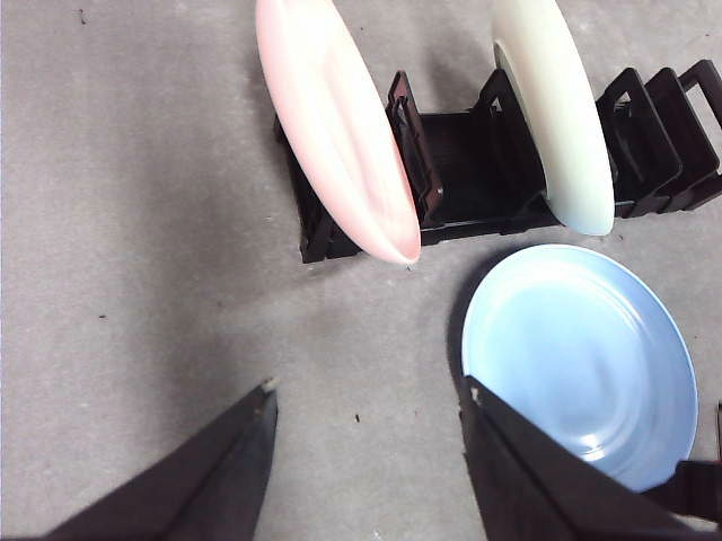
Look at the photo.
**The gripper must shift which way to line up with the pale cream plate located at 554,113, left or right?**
right

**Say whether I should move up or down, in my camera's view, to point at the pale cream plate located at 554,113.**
up

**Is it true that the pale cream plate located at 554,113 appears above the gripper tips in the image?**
yes

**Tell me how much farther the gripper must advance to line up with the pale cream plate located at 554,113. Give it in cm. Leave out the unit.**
20.9

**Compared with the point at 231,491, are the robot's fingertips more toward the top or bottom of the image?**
top

